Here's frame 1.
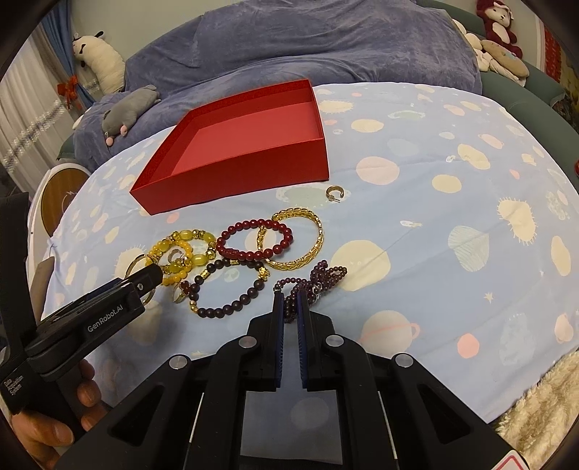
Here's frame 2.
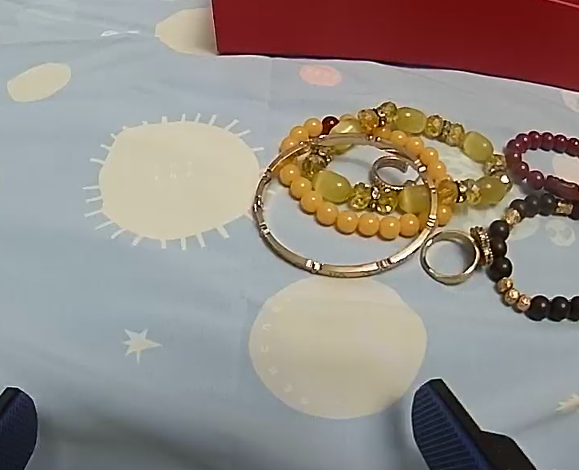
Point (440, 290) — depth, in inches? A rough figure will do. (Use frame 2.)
6
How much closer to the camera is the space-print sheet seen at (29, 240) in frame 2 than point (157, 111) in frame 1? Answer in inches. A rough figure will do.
27
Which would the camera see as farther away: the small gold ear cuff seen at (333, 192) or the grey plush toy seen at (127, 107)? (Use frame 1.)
grey plush toy
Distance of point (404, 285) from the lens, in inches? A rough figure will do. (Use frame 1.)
6
